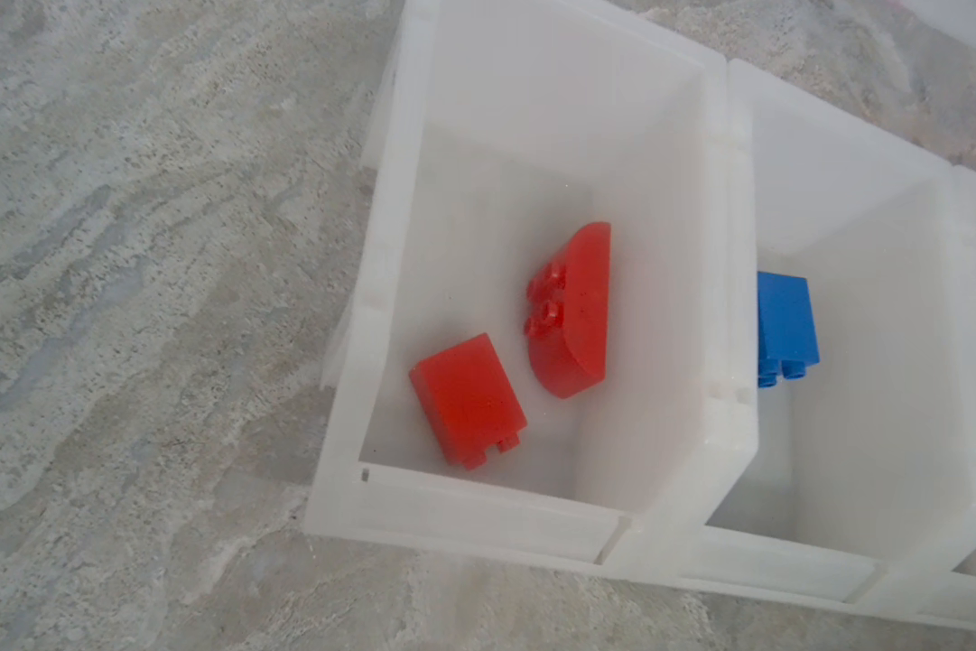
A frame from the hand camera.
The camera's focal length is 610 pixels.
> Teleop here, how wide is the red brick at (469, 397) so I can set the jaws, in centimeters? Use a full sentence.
The red brick at (469, 397) has a width of 3.5 centimeters.
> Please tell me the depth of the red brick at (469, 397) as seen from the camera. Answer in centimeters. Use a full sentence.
From where the picture was taken, the red brick at (469, 397) is about 23.1 centimeters away.
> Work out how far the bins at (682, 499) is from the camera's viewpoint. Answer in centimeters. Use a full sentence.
Measured from the camera, the bins at (682, 499) is 20.1 centimeters away.
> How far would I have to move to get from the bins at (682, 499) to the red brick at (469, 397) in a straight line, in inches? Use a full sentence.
The 3D distance between the bins at (682, 499) and the red brick at (469, 397) comes to 3.2 inches.
